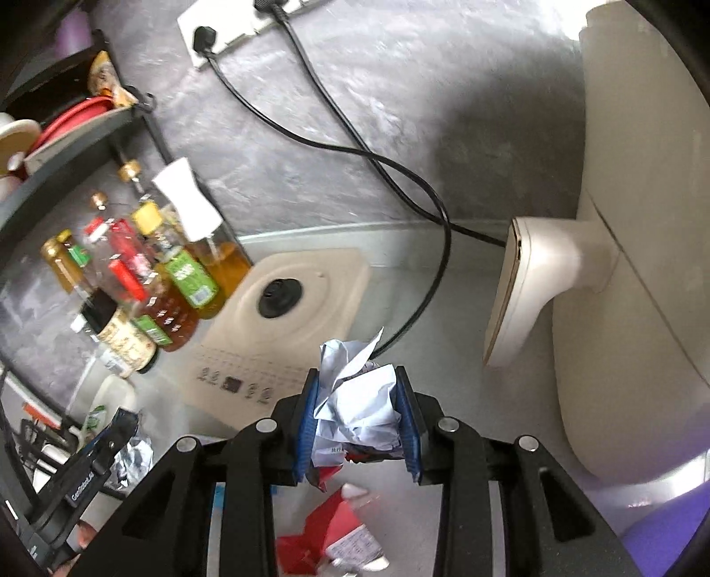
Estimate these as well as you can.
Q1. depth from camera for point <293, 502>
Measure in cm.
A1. approx. 16.4 cm

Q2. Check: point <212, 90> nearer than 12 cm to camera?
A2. no

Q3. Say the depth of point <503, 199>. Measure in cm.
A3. approx. 22.1 cm

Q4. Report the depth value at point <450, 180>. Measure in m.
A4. approx. 0.230 m

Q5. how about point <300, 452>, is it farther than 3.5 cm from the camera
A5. yes

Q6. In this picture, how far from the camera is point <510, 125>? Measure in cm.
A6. approx. 16.6 cm

